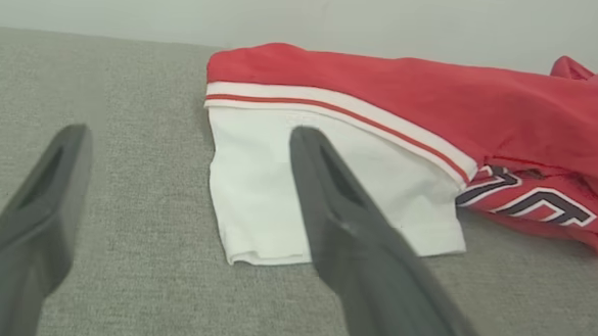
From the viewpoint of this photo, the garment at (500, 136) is 30.5 cm away.
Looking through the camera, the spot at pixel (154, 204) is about 26.4 cm away.
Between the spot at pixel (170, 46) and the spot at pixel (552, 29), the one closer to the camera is the spot at pixel (170, 46).
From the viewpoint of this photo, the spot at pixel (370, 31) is 71.9 cm away.
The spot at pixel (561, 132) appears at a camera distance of 30.3 cm.
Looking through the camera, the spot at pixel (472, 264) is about 29.8 cm away.
